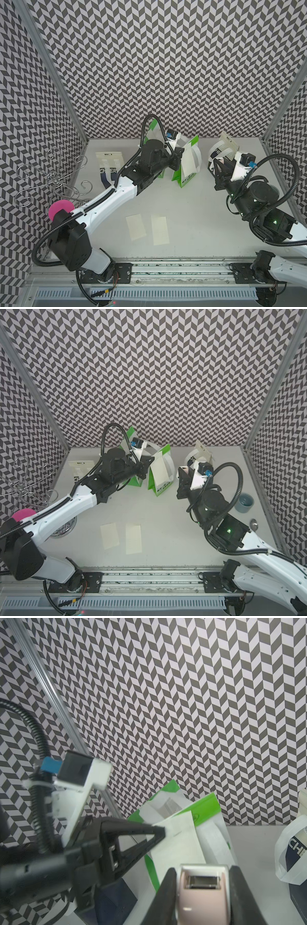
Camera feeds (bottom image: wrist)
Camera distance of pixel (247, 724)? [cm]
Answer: Pixel (247, 724) sits about 46 cm away.
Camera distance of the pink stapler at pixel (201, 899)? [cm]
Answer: The pink stapler at pixel (201, 899) sits about 6 cm away.
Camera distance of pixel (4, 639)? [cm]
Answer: Pixel (4, 639) sits about 71 cm away.
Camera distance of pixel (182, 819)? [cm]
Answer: Pixel (182, 819) sits about 25 cm away.
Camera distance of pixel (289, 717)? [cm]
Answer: Pixel (289, 717) sits about 40 cm away.
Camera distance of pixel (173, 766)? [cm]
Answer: Pixel (173, 766) sits about 65 cm away.
